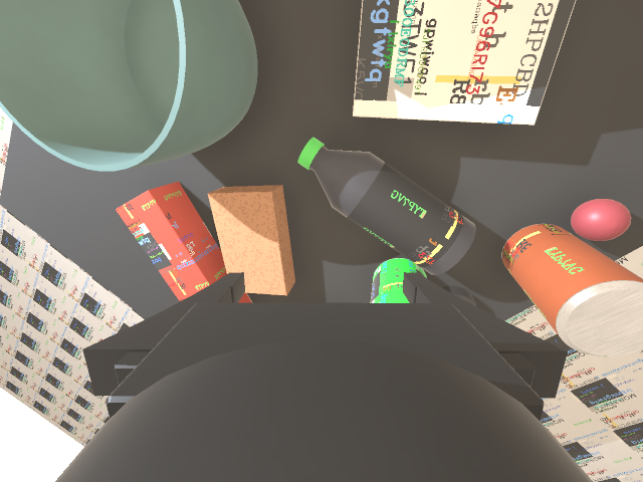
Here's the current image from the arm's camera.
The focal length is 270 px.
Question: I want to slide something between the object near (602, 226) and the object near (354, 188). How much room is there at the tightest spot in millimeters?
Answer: 90

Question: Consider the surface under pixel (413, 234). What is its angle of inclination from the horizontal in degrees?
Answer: 1

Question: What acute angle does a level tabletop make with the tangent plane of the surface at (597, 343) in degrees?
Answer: 0

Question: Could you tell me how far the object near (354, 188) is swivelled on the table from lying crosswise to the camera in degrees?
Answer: 31

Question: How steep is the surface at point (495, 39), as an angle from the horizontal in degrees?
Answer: 0

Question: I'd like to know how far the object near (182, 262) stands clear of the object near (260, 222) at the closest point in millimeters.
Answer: 9

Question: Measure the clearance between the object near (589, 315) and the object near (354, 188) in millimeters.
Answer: 52

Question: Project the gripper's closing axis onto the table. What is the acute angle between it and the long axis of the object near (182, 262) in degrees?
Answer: 65

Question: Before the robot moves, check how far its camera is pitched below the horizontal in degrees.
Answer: 63

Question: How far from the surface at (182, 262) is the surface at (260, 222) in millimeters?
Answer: 123

